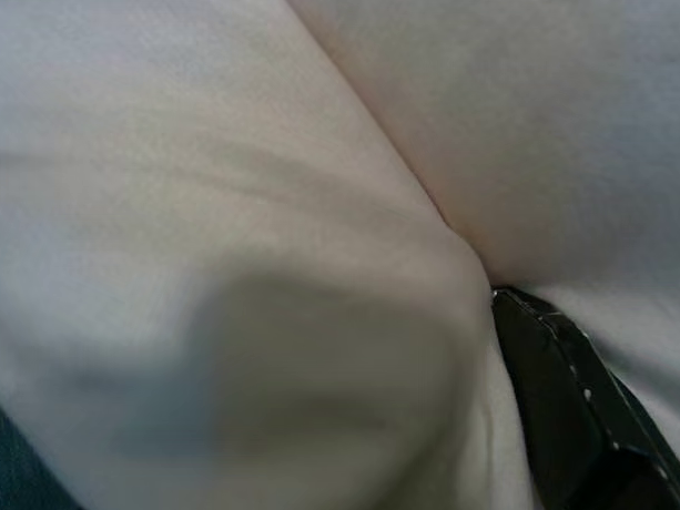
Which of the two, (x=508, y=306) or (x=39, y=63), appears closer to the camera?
(x=39, y=63)

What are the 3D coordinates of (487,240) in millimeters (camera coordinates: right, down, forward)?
(29, -3, 90)

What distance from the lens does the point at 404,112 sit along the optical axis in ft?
0.267

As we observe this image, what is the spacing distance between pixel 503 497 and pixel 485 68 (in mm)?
68

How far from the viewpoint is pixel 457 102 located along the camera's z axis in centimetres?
7.4

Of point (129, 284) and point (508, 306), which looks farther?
point (508, 306)

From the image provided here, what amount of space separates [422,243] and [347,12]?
4.2cm

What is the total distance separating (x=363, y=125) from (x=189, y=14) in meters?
0.034

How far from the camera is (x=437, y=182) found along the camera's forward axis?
8.7cm

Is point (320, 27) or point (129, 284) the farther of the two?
point (320, 27)

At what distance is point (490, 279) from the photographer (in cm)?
9.4

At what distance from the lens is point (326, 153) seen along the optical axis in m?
0.074

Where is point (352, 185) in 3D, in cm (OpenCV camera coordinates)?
(0.2, -1.1, 7.3)

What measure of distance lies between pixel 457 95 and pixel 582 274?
1.59 inches

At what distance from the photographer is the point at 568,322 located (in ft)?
0.256

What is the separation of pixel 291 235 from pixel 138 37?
4.1cm

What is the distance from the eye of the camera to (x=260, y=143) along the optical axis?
0.225 ft

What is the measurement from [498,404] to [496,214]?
0.035m

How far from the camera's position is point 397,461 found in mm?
70

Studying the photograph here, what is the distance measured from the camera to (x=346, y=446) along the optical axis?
0.066m

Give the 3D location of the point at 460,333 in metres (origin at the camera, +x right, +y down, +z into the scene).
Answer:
(0.020, 0.013, 0.077)
